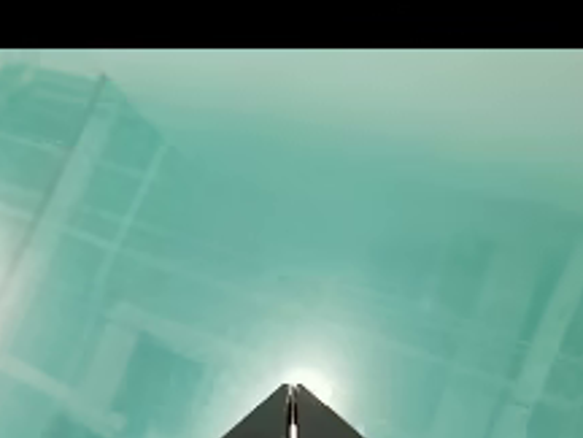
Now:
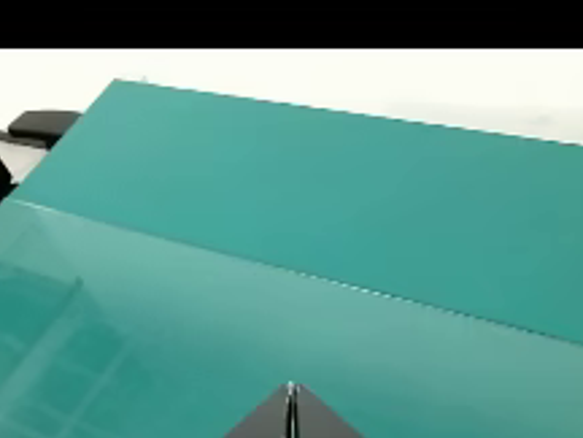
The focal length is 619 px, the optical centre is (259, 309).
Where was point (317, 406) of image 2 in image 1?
on the gripper
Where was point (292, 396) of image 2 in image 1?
on the gripper
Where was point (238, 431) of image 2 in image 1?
on the gripper
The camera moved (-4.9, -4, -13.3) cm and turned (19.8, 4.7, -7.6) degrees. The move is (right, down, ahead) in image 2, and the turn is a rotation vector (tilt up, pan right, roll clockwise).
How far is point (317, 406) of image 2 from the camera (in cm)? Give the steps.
Match in image 1: it moves with the camera, so can't triangulate
Estimated depth ≈ 14.8 cm
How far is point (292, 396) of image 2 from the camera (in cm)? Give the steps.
Match in image 1: it moves with the camera, so can't triangulate
Estimated depth ≈ 15.9 cm
